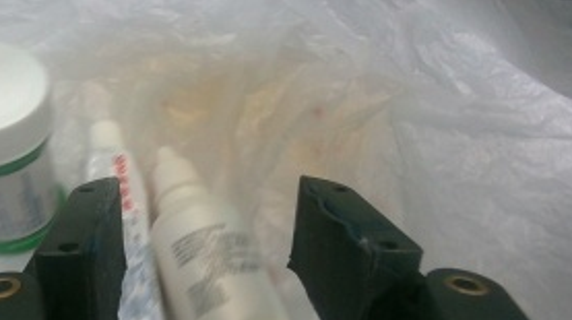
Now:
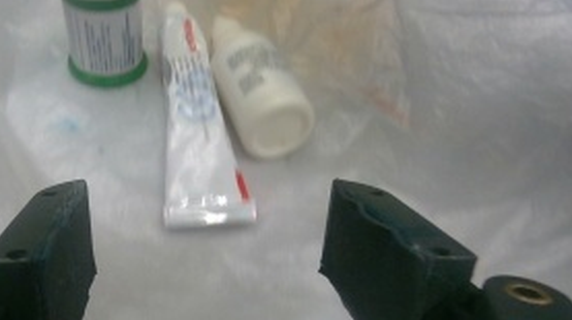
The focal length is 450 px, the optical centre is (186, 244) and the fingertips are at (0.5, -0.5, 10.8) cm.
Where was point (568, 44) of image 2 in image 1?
out of view
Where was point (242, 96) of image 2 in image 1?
[193, 315]
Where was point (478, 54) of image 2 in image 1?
[490, 188]
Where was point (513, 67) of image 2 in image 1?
[533, 208]
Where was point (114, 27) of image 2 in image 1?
[7, 192]
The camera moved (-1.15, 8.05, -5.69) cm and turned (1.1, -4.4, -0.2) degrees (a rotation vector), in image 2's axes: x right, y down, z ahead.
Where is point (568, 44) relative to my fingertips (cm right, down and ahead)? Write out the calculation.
In image 1: out of view, so can't triangulate
Depth ≈ 23.1 cm
Right of the camera ≈ 19.8 cm
Down from the camera ≈ -10.4 cm
From the fingertips = (right, down, depth) - fingertips = (19.8, -10.4, 23.1) - (0.5, -0.5, 10.8) = (19.3, -9.9, 12.3) cm
Would closing now pinch that exact spot? no
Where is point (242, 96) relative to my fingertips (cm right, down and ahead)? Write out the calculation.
In image 1: (193, 315)
Lens distortion: small
Without the rotation = (193, 315) rotated by (-1.1, 4.4, 0.2) degrees = (227, 324)
Parallax in y = 324 - 96 = 228 px
Pixels from centre = 324 - 244 = 80 px
Depth = (focal length · move down - pixels from centre · move ahead) / parallax = (450 · 8.05 - 80 · (-5.69)) / 228 = (3622.5 - (-455.2)) / 228 = 4077.7 / 228 = 17.9 cm
Right of the camera = (x - centre x) · depth / focal length = (242 - 186) · 17.9 / 450 = 2.2 cm
Down from the camera = (y - centre y) · depth / focal length = (96 - 244) · 17.9 / 450 = -5.9 cm
From the fingertips = (right, down, depth) - fingertips = (2.2, -5.9, 17.9) - (0.5, -0.5, 10.8) = (1.7, -5.4, 7.1) cm
Would closing now pinch that exact spot? no
